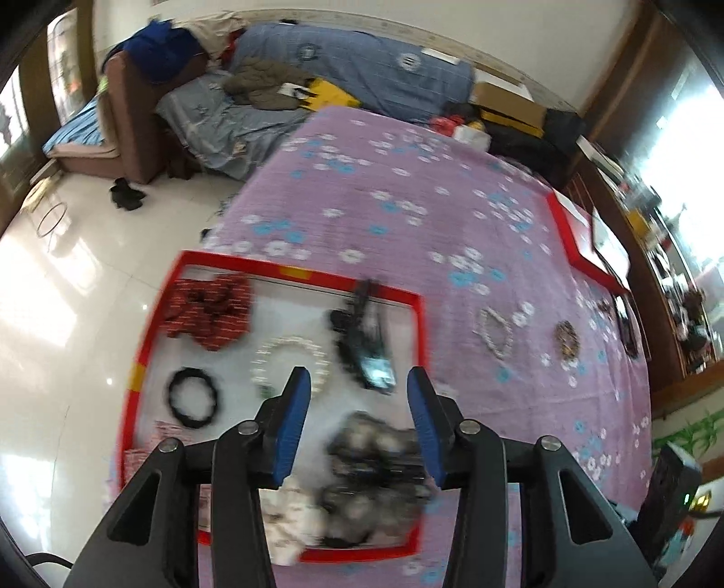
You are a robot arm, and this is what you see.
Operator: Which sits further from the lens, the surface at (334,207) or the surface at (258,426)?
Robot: surface at (334,207)
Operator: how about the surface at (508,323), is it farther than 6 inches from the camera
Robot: Yes.
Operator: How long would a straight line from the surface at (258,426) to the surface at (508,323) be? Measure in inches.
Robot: 13.8
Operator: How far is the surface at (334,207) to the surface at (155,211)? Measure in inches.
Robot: 57.1
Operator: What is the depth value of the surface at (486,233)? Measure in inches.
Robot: 16.5
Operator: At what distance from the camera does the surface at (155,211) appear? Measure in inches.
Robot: 47.2
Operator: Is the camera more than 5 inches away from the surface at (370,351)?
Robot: Yes.
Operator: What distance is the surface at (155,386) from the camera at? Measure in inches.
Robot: 7.8
